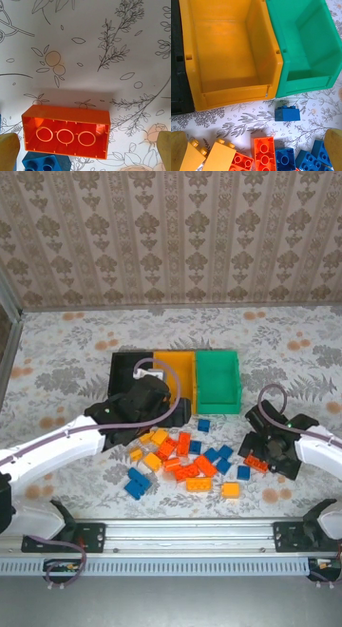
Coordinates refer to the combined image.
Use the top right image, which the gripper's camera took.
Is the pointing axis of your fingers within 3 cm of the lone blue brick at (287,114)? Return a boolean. false
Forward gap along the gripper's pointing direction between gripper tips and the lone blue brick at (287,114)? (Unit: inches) roughly 4.3 in
